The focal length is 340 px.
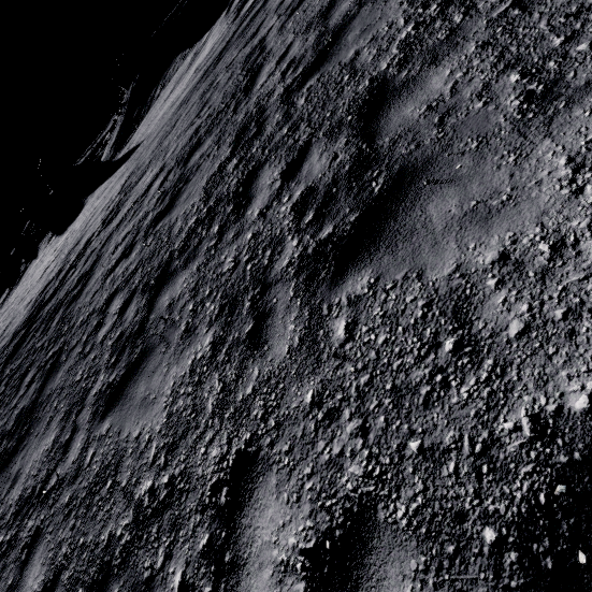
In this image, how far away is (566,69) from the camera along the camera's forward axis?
7.84ft

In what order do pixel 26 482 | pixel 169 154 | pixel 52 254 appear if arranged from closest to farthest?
pixel 26 482
pixel 169 154
pixel 52 254

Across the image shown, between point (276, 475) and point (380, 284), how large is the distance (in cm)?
160

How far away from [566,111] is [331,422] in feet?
8.56

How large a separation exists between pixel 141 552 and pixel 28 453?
4.77 metres

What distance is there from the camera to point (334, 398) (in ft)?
7.89

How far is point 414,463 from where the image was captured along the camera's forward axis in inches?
72.2

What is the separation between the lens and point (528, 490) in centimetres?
145

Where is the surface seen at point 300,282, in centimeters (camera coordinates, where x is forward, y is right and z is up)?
(331, 5, 12)

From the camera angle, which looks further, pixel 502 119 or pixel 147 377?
pixel 147 377

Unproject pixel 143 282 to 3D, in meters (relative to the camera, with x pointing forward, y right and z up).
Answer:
(6.42, -2.75, 0.23)

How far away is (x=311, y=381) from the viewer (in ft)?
8.62

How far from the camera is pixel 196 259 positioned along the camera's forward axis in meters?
5.28

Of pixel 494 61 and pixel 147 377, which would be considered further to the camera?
pixel 147 377

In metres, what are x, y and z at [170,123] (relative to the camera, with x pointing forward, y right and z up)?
(13.85, -4.81, 6.62)

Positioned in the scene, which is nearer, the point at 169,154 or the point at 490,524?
the point at 490,524

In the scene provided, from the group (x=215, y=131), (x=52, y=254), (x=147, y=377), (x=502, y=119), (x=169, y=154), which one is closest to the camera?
(x=502, y=119)

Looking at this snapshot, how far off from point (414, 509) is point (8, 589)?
5.90 metres

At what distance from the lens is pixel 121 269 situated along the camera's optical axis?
7.75 metres

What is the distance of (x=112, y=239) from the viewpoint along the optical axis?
10.1 m

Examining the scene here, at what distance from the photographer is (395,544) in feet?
5.59

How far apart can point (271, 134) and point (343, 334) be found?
4.12 m

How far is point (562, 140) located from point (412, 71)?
2.12 m
